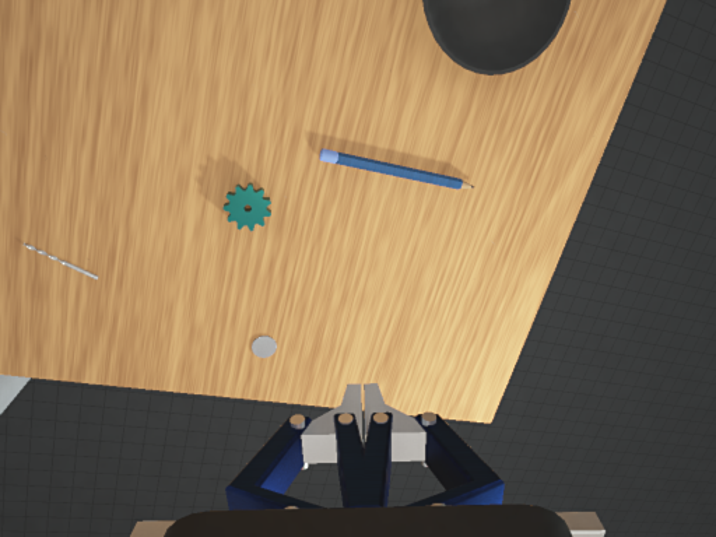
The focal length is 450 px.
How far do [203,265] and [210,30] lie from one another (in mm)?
166

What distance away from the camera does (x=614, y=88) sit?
0.371 metres

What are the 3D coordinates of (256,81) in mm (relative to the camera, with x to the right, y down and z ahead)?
(-71, -131, 316)

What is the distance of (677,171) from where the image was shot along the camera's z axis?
114.1 centimetres

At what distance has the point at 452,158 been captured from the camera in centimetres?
36.4

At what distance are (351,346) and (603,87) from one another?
0.993ft

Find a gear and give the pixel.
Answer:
[245,213]

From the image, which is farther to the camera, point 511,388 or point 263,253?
point 511,388

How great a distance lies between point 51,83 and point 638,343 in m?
1.482

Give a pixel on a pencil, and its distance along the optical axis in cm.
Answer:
(392,169), 34.9 cm

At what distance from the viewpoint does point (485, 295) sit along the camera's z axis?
0.415 meters

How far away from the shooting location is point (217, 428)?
112.8 centimetres

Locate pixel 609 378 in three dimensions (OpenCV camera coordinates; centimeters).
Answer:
(74.6, 32.6, 134.0)

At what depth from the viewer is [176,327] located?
14.42 inches

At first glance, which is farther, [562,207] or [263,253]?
[562,207]

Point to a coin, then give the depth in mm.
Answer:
(263,346), 385 mm

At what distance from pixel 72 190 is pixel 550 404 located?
1.350 m

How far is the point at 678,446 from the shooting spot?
1.513 meters

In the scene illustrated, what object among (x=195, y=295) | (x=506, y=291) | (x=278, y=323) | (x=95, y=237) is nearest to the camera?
(x=95, y=237)

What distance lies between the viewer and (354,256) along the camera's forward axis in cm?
37.6
